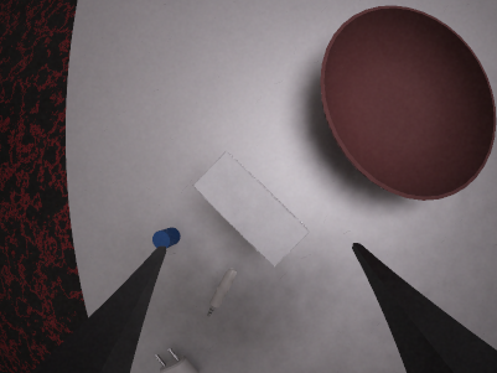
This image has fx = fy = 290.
- how much distance between gripper fingers and the plug @ [179, 371]
Answer in a sentence.
- The gap from the gripper tips to the plug @ [179, 371] is around 197 mm.
- Up or down in my own frame, to aim at the bowl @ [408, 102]? Answer in a sentence.
- For pointing at the bowl, the required shift in the wrist image is up.
- teleop check: sideways distance from claw to the cap? Answer in a sentence.
- Compared with the fingertips, the cap sits off to the side by 75 mm to the left.
- Which ways, and how much each, should the gripper shift so its fingertips land on the box @ [250, 208]? Answer in a sentence.
- To touch the box @ [250, 208], the robot must shift its gripper 4 mm to the left, 7 mm up and 35 mm forward.
